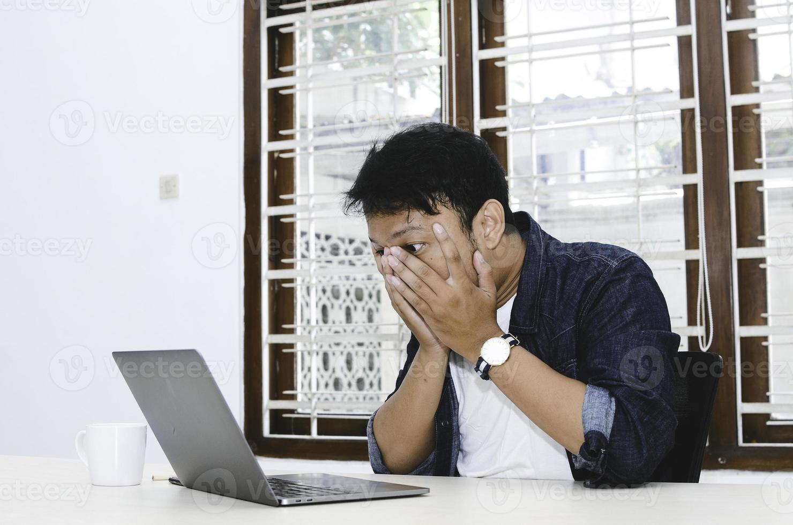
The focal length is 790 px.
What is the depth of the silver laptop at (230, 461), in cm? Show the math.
Edges: (113, 354), (428, 491)
True span ≈ 39.9 cm
Apparent span = √((428 − 113)² + (491 − 354)²) = 344 px
Distance = focal length × true span ÷ apparent span = 790 × 39.9 ÷ 344 = 91.6 cm
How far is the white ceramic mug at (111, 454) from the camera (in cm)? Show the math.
Edges: (75, 450), (146, 450)
True span ≈ 9.3 cm
Apparent span = 146 − 75 = 71 px
Distance = focal length × true span ÷ apparent span = 790 × 9.3 ÷ 71 = 103.5 cm
